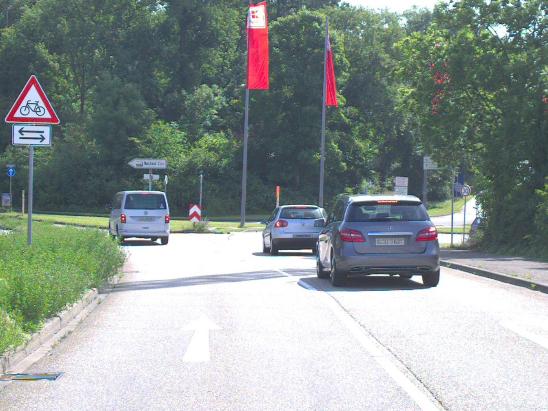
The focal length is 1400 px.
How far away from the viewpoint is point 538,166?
38092 millimetres

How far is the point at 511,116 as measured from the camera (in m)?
41.2

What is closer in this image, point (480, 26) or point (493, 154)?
point (480, 26)

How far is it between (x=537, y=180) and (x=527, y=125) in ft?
8.23

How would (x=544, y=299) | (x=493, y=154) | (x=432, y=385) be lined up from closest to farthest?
(x=432, y=385) < (x=544, y=299) < (x=493, y=154)

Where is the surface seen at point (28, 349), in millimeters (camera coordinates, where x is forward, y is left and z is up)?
(13234, 2328, -1358)

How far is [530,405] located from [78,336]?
7.03 m

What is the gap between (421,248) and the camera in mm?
22114

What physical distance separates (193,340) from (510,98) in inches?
989

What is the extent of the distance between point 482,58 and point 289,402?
30.7m

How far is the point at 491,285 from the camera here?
85.4 ft

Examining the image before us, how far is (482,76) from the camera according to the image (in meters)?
40.4

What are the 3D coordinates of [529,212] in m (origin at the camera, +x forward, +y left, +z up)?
(37.31, -6.80, -0.19)

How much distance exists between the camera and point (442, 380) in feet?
40.1

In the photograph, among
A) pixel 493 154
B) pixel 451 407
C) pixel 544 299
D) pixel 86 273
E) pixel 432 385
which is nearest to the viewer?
pixel 451 407

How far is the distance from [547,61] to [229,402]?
2856cm

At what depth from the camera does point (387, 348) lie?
1489 centimetres

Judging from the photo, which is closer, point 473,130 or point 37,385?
point 37,385

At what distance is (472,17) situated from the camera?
4068cm

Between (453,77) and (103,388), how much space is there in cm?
3183

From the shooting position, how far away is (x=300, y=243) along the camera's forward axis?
39815mm

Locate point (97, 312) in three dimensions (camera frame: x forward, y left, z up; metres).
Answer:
(19.06, 2.41, -1.45)

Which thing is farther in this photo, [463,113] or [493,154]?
[493,154]
